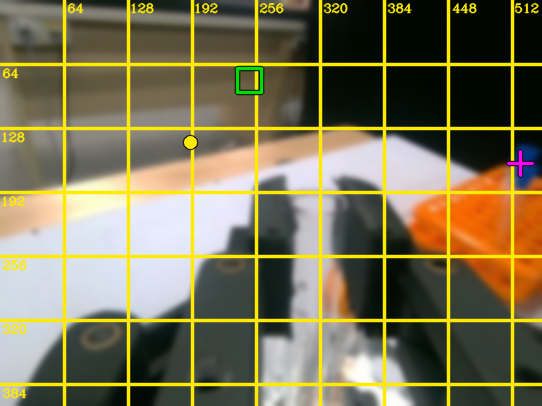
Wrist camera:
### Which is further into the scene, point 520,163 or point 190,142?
Point 190,142.

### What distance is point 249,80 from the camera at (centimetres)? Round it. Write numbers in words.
One hundred eighty-three centimetres.

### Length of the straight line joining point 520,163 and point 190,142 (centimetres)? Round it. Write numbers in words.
One hundred eighty-nine centimetres.

